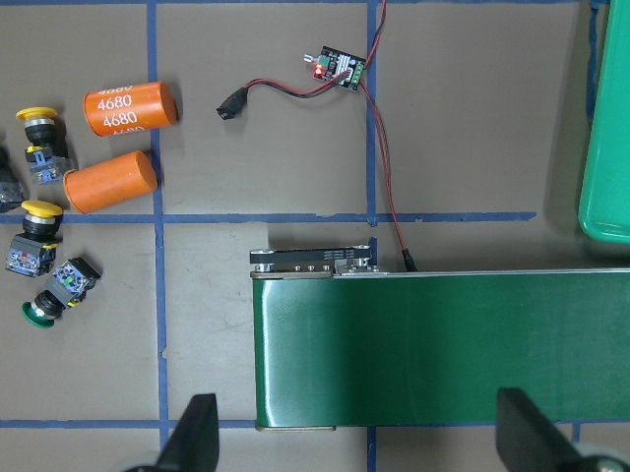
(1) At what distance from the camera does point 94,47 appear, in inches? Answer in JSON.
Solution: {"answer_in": 19.7}
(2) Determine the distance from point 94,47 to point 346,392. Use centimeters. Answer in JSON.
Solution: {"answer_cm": 45.8}
